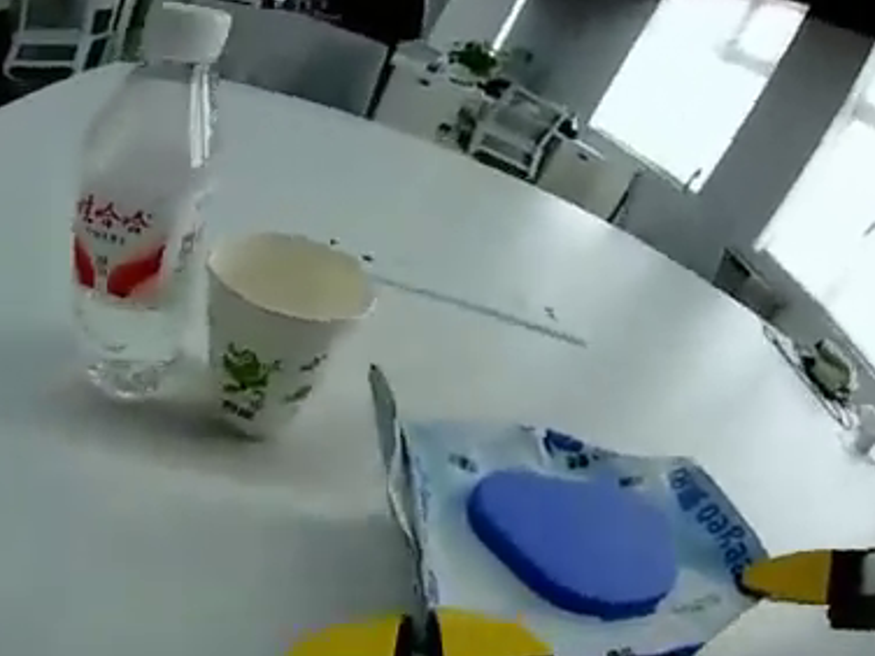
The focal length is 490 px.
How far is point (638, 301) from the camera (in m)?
0.68
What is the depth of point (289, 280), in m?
0.22
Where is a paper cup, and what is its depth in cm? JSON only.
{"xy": [268, 329], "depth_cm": 18.3}
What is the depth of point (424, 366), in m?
0.33
